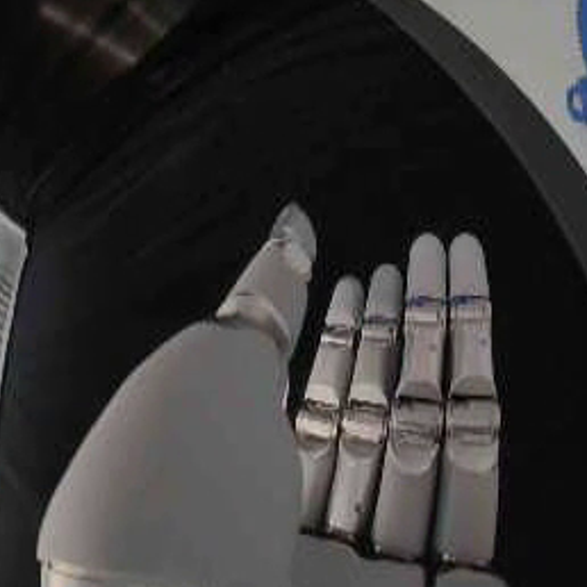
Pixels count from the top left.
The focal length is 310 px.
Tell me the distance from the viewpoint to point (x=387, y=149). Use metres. approximately 0.720 metres
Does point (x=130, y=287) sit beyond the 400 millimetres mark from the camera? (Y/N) Y
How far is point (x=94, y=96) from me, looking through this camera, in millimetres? approximately 971 millimetres
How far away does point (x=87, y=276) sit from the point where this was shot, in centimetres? approximately 91.3 centimetres
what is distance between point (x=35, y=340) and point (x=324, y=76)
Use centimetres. approximately 126.2 centimetres
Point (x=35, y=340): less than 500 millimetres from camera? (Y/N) N
